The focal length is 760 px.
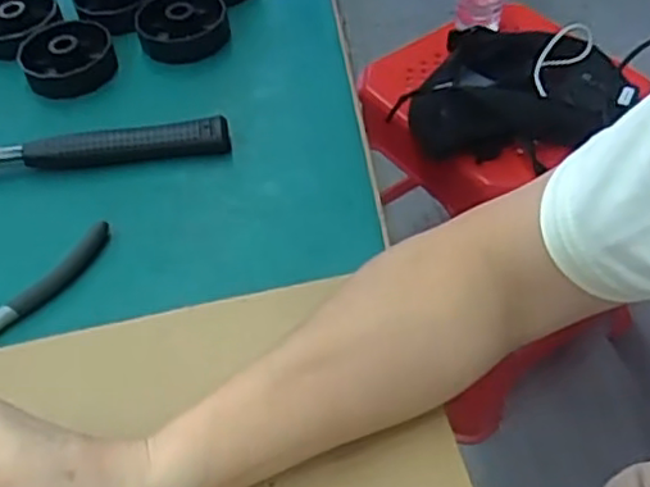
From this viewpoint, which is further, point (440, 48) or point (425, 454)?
point (440, 48)

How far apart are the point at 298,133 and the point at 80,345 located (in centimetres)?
20.3

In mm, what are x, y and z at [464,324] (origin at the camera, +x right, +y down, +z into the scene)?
(64, 37, 351)

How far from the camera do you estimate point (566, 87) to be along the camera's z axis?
2.701 ft

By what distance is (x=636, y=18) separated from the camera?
1.667 metres

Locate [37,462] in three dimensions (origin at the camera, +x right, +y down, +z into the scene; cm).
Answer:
(-10.3, 7.9, 27.3)

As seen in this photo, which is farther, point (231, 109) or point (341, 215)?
point (231, 109)

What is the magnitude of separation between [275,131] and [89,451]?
0.283m

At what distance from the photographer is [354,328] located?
0.340m

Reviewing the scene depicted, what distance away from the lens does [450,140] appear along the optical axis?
784 mm

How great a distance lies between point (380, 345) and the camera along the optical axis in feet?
1.112

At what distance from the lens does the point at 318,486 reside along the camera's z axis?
13.82 inches

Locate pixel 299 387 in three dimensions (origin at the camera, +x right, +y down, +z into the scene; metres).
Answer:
(-0.011, 0.062, 0.327)

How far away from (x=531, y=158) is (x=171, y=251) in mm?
485

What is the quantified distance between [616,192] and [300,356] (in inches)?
5.78

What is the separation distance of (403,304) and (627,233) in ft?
0.326

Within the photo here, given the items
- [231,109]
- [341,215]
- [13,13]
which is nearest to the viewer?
[341,215]

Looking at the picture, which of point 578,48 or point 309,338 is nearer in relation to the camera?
point 309,338

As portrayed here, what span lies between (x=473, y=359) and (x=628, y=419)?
31.24 inches

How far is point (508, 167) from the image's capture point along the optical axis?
0.811 meters

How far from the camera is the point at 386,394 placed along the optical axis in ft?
1.131

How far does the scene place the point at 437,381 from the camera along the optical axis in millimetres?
355

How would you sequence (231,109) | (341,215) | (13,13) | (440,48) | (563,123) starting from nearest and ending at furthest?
(341,215), (231,109), (13,13), (563,123), (440,48)
